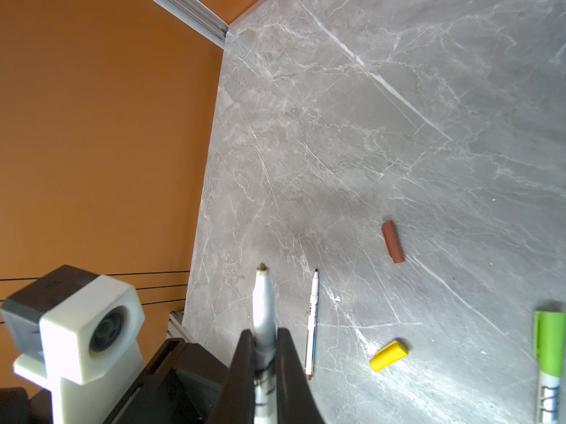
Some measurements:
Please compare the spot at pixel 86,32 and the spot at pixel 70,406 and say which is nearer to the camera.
spot at pixel 70,406
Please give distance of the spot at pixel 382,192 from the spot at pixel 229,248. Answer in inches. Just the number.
12.1
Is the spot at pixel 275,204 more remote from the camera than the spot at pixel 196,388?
Yes.
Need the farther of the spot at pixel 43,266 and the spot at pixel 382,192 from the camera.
spot at pixel 43,266
